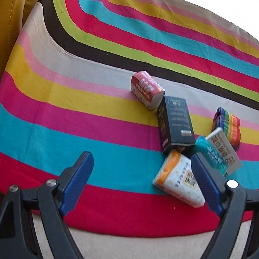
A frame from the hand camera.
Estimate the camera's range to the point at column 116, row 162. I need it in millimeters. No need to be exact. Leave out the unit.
197
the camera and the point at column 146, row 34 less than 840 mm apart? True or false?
True
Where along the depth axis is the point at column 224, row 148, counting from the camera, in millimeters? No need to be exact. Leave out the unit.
193
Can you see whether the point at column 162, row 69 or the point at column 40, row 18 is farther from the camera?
point at column 162, row 69
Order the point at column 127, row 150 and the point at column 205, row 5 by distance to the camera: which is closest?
point at column 127, row 150
